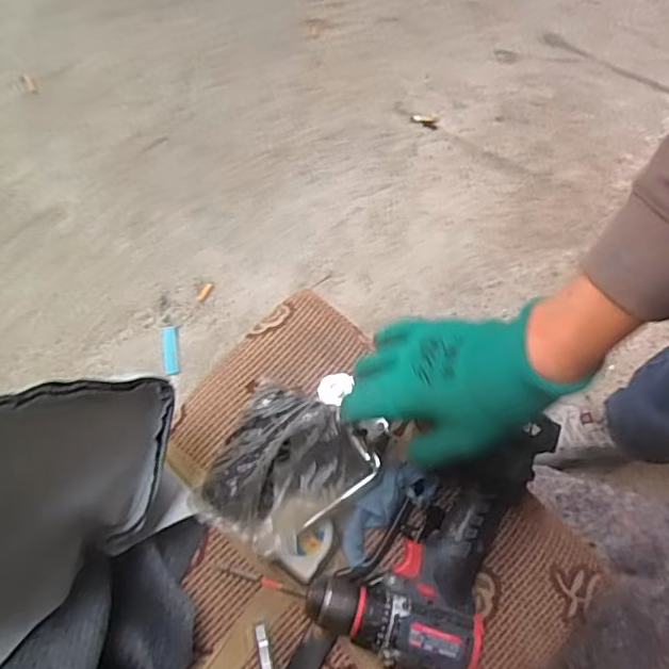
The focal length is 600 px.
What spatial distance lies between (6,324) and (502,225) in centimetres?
88.1

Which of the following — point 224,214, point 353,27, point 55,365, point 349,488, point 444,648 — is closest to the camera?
point 444,648

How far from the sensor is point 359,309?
104.5cm

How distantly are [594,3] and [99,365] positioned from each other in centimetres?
121.0

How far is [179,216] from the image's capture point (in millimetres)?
1097

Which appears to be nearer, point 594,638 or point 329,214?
point 594,638

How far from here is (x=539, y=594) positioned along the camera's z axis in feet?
1.72

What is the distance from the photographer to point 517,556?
0.53m

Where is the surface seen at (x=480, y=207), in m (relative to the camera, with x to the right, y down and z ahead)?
(0.269, -0.234, 1.110)

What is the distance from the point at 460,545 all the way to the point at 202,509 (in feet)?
0.72

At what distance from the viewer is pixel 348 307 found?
3.436 feet

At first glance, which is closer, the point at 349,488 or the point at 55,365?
the point at 349,488

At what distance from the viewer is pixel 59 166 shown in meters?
1.13

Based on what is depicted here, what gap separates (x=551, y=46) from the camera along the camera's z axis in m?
1.22

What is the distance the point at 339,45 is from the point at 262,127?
24.4cm

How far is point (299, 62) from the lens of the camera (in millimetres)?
1210

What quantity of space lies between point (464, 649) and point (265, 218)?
0.81m

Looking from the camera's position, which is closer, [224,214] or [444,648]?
[444,648]

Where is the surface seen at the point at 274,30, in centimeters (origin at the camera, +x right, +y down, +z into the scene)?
(-12.3, -62.2, 123.6)

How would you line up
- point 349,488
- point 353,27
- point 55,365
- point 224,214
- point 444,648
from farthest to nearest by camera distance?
point 353,27, point 224,214, point 55,365, point 349,488, point 444,648

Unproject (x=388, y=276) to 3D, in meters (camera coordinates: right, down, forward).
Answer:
(0.095, -0.103, 1.070)

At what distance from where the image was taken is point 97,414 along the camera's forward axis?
42.0cm

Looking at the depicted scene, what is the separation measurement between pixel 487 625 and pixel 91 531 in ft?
1.12
